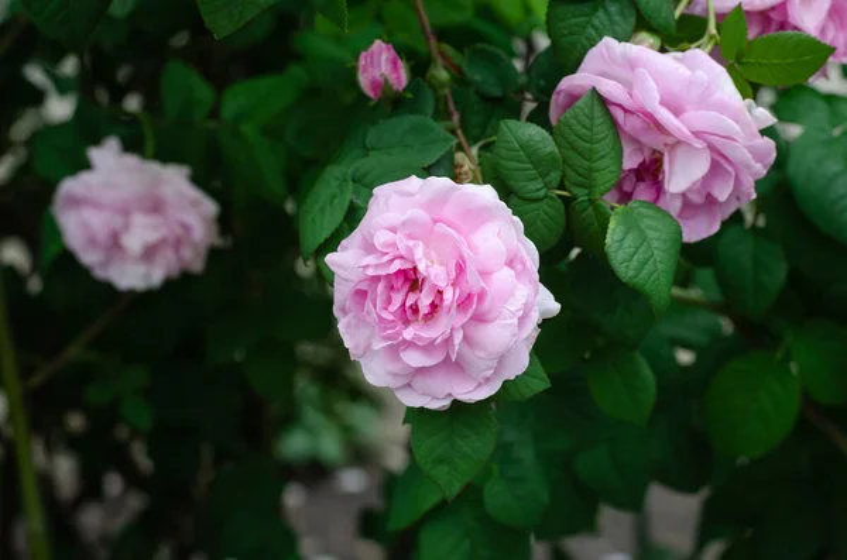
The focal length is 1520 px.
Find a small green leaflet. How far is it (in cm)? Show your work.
Position in the image: (645, 250)
Opposite edges: (633, 201), (661, 312)
Apparent size = √((661 − 633)² + (312 − 201)²) = 114 px
Real size ≈ 3.4 cm
Depth = focal length × real size ÷ apparent size = 1520 × 3.4 ÷ 114 = 45.3 cm
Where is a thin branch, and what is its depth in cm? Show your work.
Position in the image: (78, 343)
Opposite edges: (27, 388), (133, 294)
Apparent size = √((133 − 27)² + (388 − 294)²) = 142 px
Real size ≈ 7.2 cm
Depth = focal length × real size ÷ apparent size = 1520 × 7.2 ÷ 142 = 77.1 cm
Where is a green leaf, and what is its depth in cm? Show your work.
Position in the image: (515, 476)
Opposite edges: (513, 405), (518, 528)
Apparent size = √((518 − 513)² + (528 − 405)²) = 123 px
Real size ≈ 4.7 cm
Depth = focal length × real size ÷ apparent size = 1520 × 4.7 ÷ 123 = 58.1 cm
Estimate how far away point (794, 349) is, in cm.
61.4
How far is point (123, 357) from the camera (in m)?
0.786
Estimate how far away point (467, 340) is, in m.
0.437
